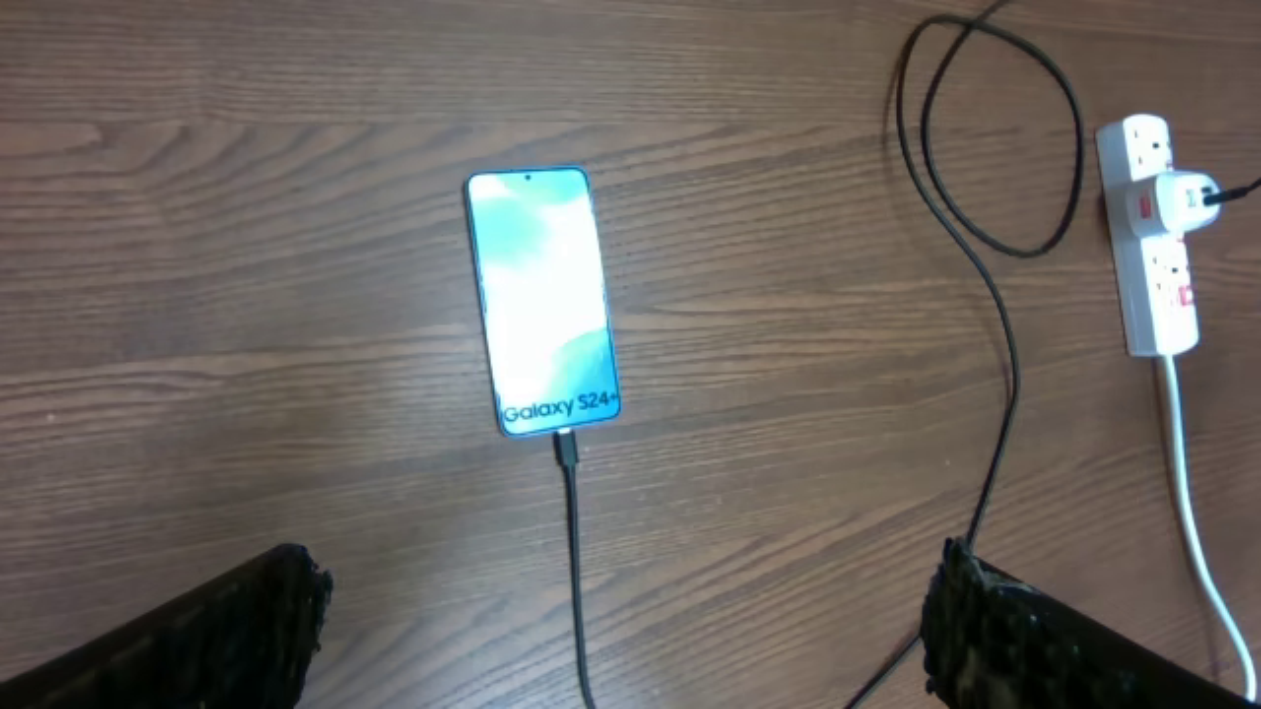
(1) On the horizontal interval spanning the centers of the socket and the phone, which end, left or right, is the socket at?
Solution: Right.
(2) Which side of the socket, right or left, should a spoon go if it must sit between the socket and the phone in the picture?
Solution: Left.
